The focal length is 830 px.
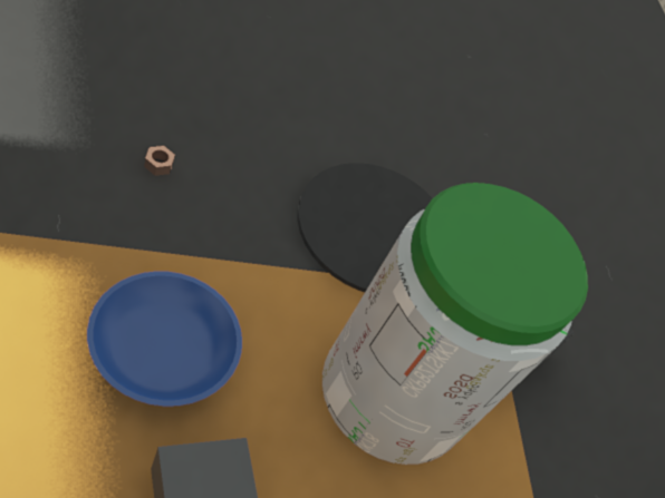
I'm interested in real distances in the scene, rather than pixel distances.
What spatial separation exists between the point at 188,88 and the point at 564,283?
311mm

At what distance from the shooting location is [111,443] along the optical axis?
406mm

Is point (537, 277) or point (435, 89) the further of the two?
point (435, 89)

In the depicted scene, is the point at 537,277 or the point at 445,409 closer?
the point at 537,277

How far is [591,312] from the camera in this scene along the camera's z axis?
1.820 feet

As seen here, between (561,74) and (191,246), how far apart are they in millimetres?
380

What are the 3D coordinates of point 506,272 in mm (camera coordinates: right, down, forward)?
(73, 10, 353)

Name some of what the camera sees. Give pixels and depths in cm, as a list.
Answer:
- nut (158, 155): 51.9 cm
- bowl (164, 338): 44.4 cm
- block (204, 489): 37.8 cm
- coaster (356, 218): 53.5 cm

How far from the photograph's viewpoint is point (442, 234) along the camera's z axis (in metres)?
0.355

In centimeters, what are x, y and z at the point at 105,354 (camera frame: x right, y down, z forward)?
(-11.6, 5.4, 42.3)

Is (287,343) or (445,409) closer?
(445,409)

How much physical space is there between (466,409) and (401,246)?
85 mm

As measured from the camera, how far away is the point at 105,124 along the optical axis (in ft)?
1.722

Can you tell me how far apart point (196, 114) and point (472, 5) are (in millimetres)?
300

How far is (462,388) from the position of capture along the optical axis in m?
0.371

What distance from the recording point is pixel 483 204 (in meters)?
0.374

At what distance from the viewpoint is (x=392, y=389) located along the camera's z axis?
15.43 inches

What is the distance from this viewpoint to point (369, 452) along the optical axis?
437mm
